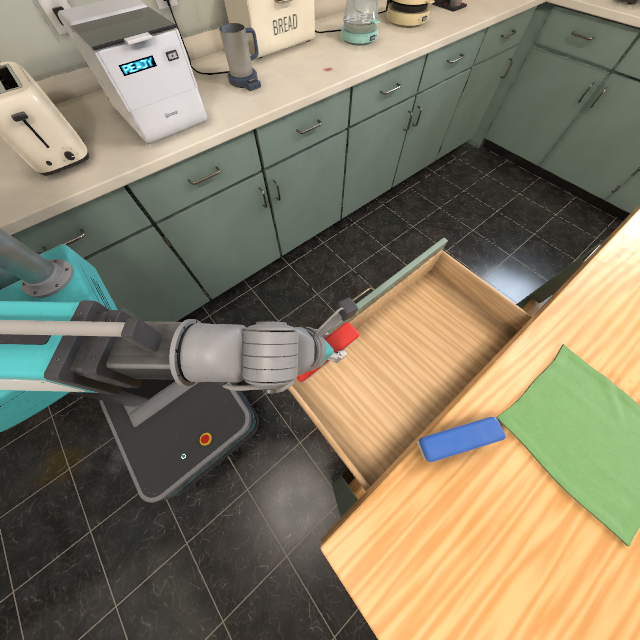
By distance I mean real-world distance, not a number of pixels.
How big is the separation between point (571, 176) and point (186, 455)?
3.093 metres

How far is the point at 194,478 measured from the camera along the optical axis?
1.071m

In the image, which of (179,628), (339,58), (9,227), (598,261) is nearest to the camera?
(598,261)

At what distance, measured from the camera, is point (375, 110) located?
52.82 inches

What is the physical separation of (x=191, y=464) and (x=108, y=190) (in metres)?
1.019

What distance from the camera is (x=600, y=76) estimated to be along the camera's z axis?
1.600 m

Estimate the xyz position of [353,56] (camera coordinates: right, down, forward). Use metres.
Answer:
(0.155, -1.219, 1.192)

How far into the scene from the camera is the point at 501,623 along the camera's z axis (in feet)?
1.219

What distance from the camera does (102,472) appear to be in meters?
1.239

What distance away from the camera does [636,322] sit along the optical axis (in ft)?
1.909

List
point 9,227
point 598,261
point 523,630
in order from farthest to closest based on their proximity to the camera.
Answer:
point 9,227, point 598,261, point 523,630

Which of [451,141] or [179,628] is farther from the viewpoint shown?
[451,141]

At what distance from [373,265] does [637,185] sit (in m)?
1.851

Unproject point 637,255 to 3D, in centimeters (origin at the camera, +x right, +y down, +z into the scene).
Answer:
(82.1, -16.7, 66.6)

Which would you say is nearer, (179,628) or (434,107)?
(179,628)

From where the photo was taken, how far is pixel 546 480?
17.67 inches

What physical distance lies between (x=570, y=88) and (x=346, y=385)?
2.571 metres

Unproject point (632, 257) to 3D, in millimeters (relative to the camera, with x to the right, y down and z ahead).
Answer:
(804, -161, 664)

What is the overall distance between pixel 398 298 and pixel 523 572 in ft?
1.992

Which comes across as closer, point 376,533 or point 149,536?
point 376,533

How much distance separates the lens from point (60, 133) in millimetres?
770

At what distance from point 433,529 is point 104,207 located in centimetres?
125.2

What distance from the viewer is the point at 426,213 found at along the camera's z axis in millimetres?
1995
